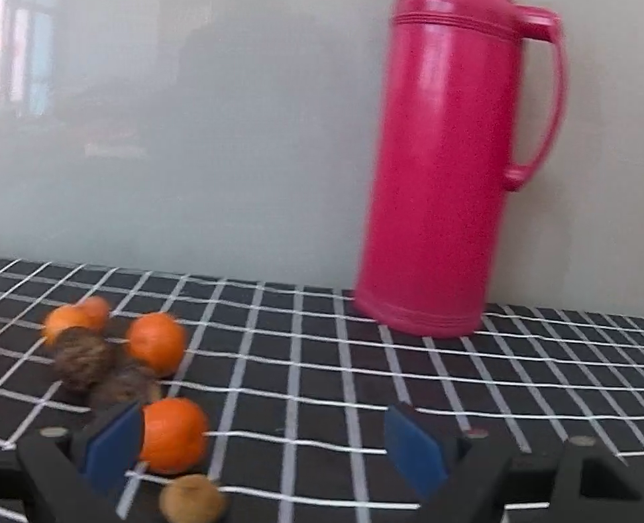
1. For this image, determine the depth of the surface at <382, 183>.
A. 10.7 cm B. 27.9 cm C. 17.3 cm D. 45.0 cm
D
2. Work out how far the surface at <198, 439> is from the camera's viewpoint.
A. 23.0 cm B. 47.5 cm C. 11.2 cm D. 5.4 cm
A
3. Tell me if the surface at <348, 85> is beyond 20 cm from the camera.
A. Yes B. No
A
